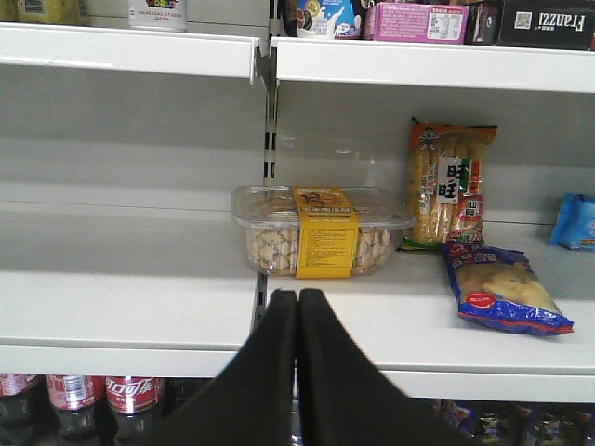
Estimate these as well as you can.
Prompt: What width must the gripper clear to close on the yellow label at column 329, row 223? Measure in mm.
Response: Approx. 70 millimeters

